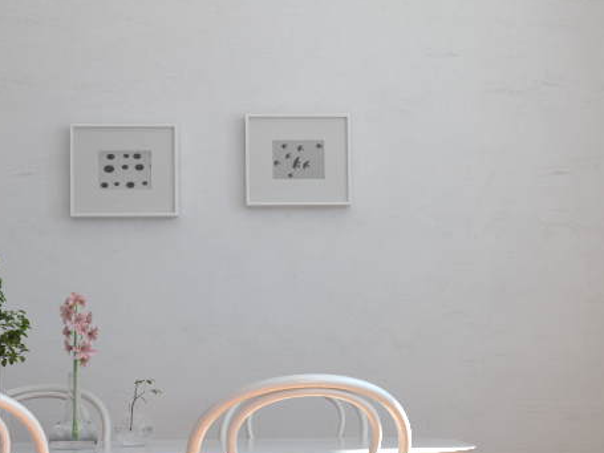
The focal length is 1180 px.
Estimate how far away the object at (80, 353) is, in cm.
260.5
